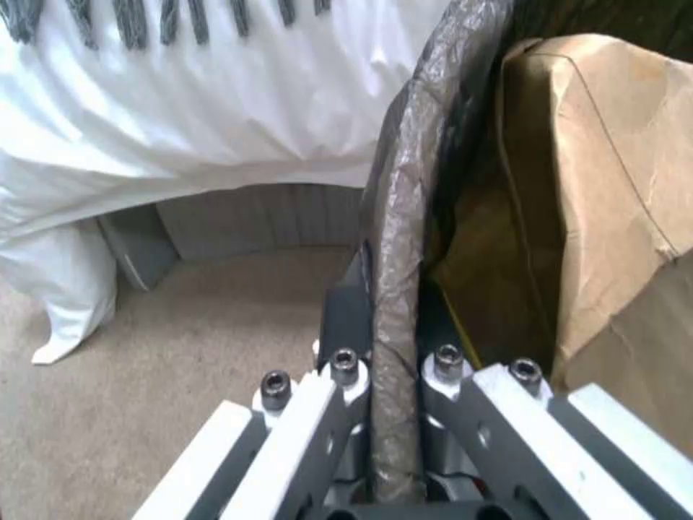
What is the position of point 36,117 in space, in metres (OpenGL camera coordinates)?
(-0.411, 0.146, -0.470)

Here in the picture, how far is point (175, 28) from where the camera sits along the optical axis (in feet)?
1.324

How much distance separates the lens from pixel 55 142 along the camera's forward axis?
0.483 meters

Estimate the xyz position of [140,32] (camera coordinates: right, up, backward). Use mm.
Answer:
(-238, 203, -412)

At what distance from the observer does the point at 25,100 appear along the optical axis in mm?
462

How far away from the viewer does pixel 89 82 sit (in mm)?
448

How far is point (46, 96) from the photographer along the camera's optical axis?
0.460 metres

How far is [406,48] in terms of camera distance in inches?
14.48

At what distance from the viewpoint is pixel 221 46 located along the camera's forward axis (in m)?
0.406

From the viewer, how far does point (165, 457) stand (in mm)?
541

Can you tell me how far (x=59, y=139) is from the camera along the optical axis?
1.577ft
